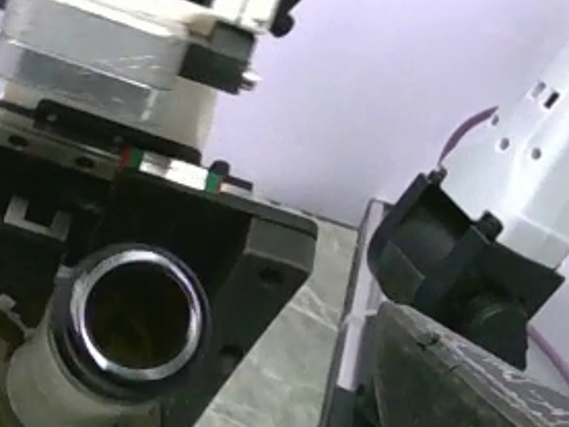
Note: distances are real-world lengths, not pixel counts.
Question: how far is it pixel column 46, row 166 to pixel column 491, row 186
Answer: It comes to 0.255 m.

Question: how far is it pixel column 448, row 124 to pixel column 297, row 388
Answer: It comes to 0.308 m.

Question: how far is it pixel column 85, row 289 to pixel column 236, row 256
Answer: It comes to 0.088 m.

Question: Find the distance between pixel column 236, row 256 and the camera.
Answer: That's 0.250 m.

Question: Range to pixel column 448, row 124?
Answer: The camera is 0.765 m from pixel column 448, row 124.

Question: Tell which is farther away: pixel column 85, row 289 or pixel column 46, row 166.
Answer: Pixel column 46, row 166 lies farther out.

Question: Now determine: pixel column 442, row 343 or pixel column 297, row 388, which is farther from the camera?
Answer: My answer is pixel column 297, row 388.

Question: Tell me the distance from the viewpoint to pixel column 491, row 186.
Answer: Around 0.449 m.

